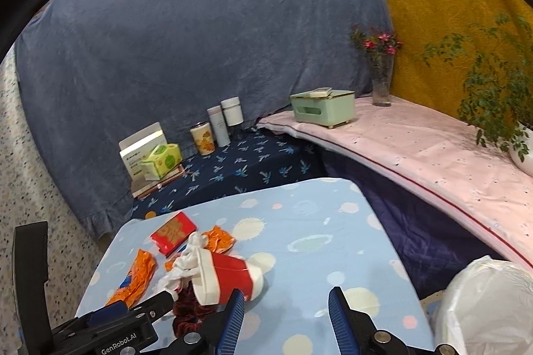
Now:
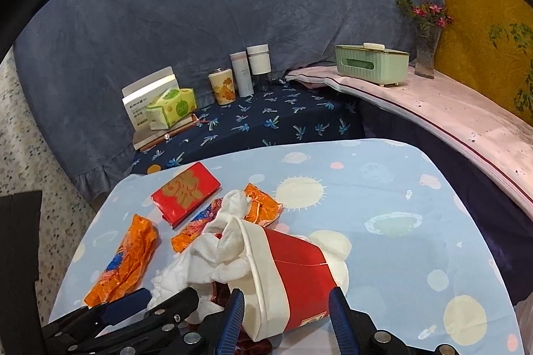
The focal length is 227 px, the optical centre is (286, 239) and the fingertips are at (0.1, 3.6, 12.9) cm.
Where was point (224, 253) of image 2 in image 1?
[188, 264]
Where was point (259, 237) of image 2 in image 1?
[206, 256]
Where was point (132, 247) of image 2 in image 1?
[138, 271]
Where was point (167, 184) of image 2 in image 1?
[161, 228]
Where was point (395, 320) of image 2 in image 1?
[298, 306]
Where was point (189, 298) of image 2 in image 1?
[164, 299]
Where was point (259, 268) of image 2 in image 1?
[203, 269]
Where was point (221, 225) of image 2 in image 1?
[188, 252]
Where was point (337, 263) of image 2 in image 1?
[254, 269]
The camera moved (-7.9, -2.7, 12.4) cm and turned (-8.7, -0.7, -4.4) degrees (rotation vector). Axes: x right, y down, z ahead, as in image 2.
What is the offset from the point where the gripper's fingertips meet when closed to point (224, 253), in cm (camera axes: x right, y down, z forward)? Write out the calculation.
In image 1: (188, 264)
Lens distortion: too large to triangulate
Depth ≈ 13.5 cm
Right of the camera = (x − centre x) × depth ÷ focal length = (224 − 286) × 13.5 ÷ 227 = -3.7 cm
Down from the camera = (y − centre y) × depth ÷ focal length = (253 − 239) × 13.5 ÷ 227 = 0.8 cm
Offset = (right, down, depth) − fingertips = (-3.7, 0.8, 13.5) − (0.1, 3.6, 12.9) = (-3.8, -2.8, 0.6) cm
Between the fingers? no
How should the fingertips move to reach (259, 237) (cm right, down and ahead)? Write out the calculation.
In image 1: (206, 256)
Lens distortion: too large to triangulate
Depth ≈ 14.4 cm
Right of the camera = (x − centre x) × depth ÷ focal length = (259 − 286) × 14.4 ÷ 227 = -1.7 cm
Down from the camera = (y − centre y) × depth ÷ focal length = (237 − 239) × 14.4 ÷ 227 = -0.1 cm
Offset = (right, down, depth) − fingertips = (-1.7, -0.1, 14.4) − (0.1, 3.6, 12.9) = (-1.8, -3.7, 1.5) cm
Between the fingers? no
